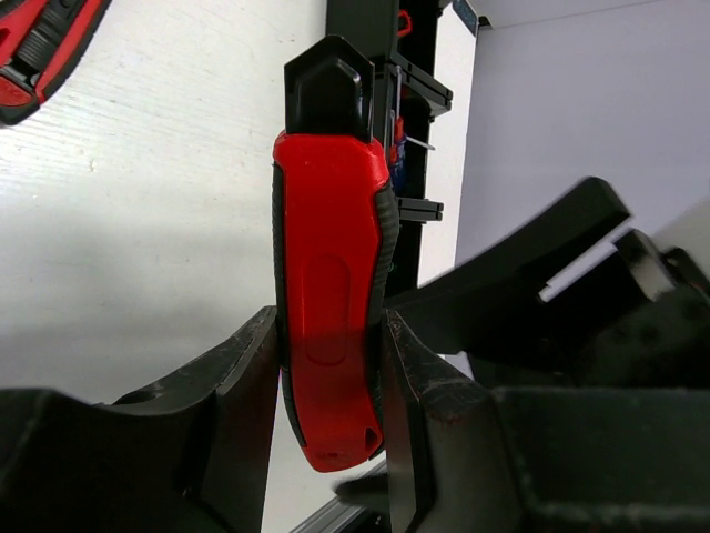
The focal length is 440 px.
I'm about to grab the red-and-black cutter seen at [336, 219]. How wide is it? 1.2 in
